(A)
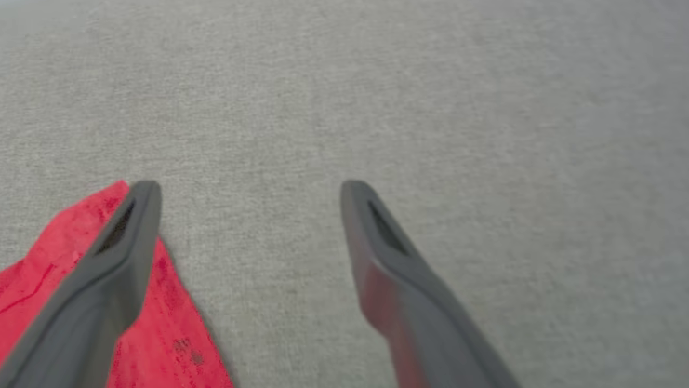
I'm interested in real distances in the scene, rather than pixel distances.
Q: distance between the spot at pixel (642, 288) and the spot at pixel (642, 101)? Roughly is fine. ~98 mm
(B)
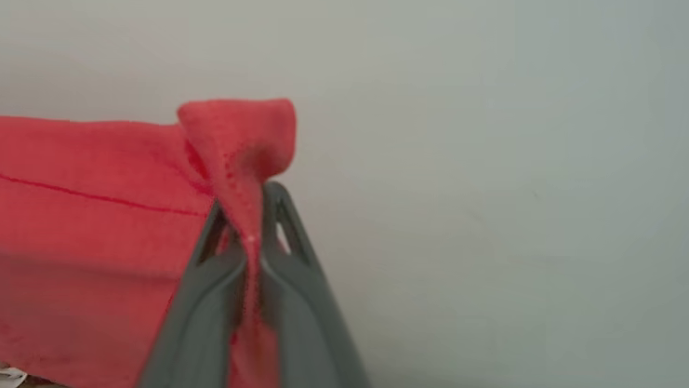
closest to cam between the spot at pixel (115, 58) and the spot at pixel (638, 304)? the spot at pixel (115, 58)
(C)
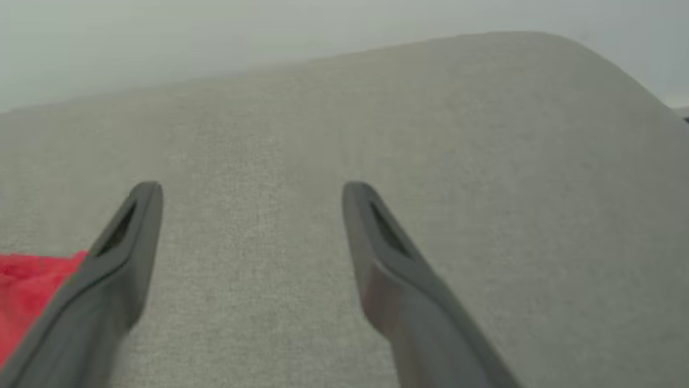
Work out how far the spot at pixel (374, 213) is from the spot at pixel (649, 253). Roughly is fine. ~251 mm
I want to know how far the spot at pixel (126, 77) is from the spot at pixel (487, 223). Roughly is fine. ~566 mm
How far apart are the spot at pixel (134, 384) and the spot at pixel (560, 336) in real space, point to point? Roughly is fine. ~218 mm
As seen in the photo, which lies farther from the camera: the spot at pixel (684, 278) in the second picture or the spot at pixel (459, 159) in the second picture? the spot at pixel (684, 278) in the second picture
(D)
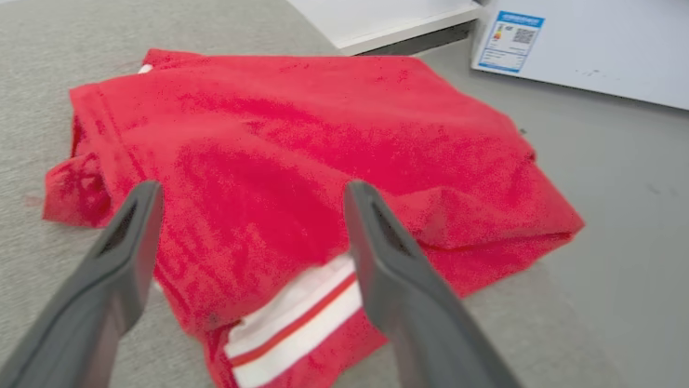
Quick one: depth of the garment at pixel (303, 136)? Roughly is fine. ~214 mm
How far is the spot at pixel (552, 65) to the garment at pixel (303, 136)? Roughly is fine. ~751 mm
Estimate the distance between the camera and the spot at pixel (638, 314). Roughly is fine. ~653 mm
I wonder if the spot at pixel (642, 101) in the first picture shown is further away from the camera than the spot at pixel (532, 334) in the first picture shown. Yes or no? yes
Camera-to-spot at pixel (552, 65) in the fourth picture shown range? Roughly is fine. ~842 mm
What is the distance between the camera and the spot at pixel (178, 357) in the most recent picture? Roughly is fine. ~169 mm
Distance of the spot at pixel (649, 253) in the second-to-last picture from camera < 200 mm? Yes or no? no
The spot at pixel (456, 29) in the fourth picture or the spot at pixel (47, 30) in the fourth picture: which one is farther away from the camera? the spot at pixel (456, 29) in the fourth picture
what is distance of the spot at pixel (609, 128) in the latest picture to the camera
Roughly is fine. ~890 mm
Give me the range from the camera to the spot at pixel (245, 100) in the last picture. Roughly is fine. ~220 mm
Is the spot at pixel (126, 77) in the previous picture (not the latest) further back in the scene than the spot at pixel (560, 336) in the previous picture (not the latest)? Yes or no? yes
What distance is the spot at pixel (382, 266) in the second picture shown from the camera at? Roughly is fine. ~349 mm
